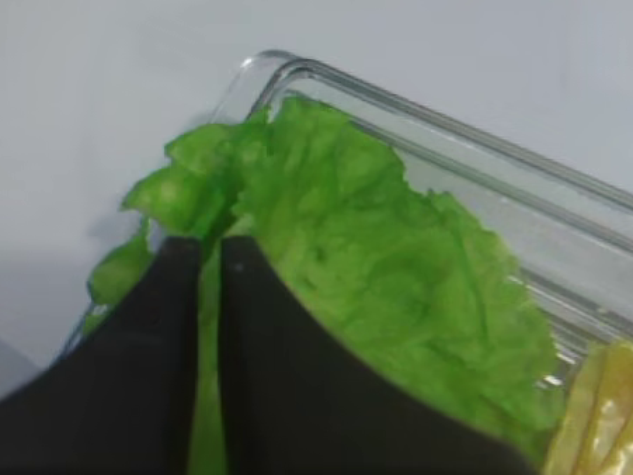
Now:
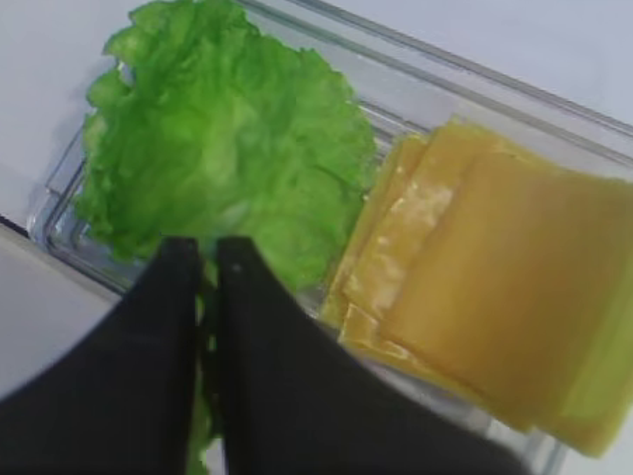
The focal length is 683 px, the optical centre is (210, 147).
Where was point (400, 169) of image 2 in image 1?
[608, 403]
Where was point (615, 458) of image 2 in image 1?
out of view
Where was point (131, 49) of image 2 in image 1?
[166, 204]
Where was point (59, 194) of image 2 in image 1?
hidden
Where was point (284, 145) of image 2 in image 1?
[406, 347]
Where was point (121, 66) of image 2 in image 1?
[150, 232]
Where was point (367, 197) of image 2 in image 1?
[549, 444]
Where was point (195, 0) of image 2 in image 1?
[270, 120]
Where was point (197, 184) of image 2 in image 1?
hidden
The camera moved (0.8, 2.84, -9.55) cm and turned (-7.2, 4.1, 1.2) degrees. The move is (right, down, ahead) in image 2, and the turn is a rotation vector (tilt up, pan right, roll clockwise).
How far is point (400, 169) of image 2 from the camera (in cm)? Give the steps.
In image 1: (608, 403)
Lens distortion: small
With the camera's turn undone = (608, 403) rotated by (7.2, -4.1, -1.2) degrees = (536, 294)
Shift in x = 536 - 400 = 136 px
Pixels from centre = 536 - 210 = 326 px
Depth = (focal length · move right - pixels from centre · move ahead) / shift = (683 · 0.8 - 326 · (-9.55)) / 136 = (546.4 - (-3113.3)) / 136 = 3659.7 / 136 = 26.9 cm
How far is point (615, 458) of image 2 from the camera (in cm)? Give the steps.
In image 1: out of view, so can't triangulate
Depth ≈ 26.3 cm
